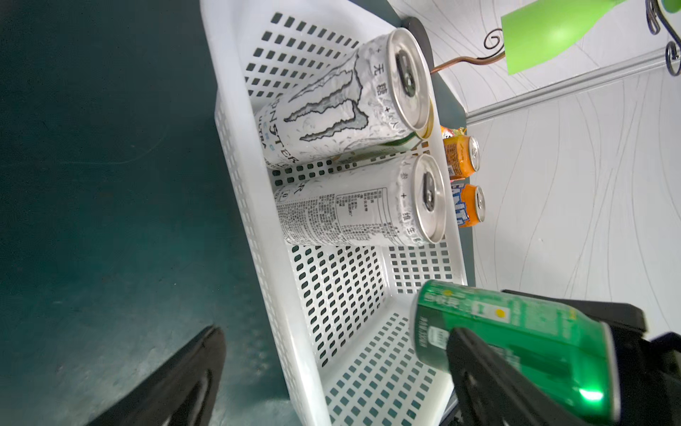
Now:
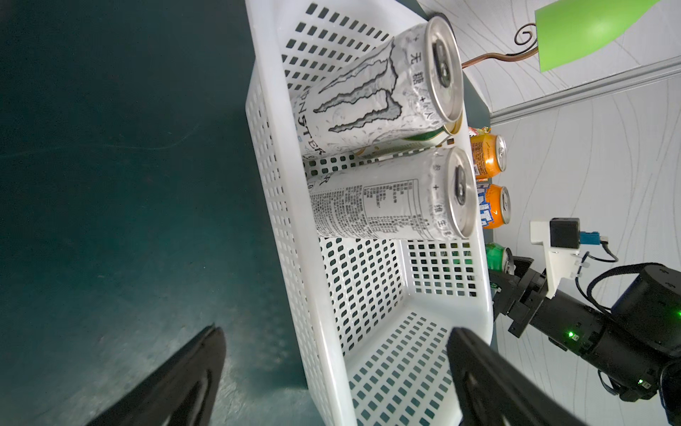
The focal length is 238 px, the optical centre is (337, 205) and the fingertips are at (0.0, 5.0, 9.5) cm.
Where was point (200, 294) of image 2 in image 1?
[172, 312]
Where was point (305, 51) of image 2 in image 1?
[274, 59]
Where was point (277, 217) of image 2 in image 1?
[250, 228]
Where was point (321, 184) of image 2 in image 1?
[296, 192]
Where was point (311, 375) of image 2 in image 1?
[292, 385]
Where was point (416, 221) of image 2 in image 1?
[386, 229]
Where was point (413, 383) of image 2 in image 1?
[395, 385]
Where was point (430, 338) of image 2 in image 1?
[411, 338]
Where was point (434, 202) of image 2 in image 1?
[402, 210]
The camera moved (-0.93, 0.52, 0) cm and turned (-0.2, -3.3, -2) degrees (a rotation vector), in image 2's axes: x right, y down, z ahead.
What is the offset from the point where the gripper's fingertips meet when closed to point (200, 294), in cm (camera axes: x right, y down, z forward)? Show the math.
In image 1: (172, 312)
Lens distortion: small
With the camera's turn undone = (172, 312) rotated by (0.2, 3.3, 2) degrees = (188, 302)
Disparity in x = 188 - 200 = -12 px
Pixels from centre = 188 - 337 = -149 px
Depth = (focal length * move right - pixels from centre * move ahead) / disparity = (238 * (-0.93) - (-149) * 0) / (-12) = (-221.34 - 0) / (-12) = -221.34 / (-12) = 18.4 cm
Right of the camera ≈ -10.5 cm
Down from the camera ≈ 6.4 cm
Offset = (right, down, depth) - fingertips = (-10.5, 6.4, 18.4) - (0.0, 5.0, 9.5) = (-10.5, 1.4, 8.9) cm
Between the fingers? no
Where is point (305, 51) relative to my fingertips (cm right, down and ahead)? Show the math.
In image 1: (274, 59)
Lens distortion: small
With the camera's turn undone = (274, 59) rotated by (0.2, 3.3, 2) degrees = (293, 58)
Disparity in x = 293 - 305 = -12 px
Pixels from centre = 293 - 337 = -44 px
Depth = (focal length * move right - pixels from centre * move ahead) / disparity = (238 * (-0.93) - (-44) * 0) / (-12) = (-221.34 - 0) / (-12) = -221.34 / (-12) = 18.4 cm
Right of the camera ≈ -2.4 cm
Down from the camera ≈ -11.2 cm
Offset = (right, down, depth) - fingertips = (-2.4, -11.2, 18.4) - (0.0, 5.0, 9.5) = (-2.4, -16.2, 8.9) cm
Between the fingers? no
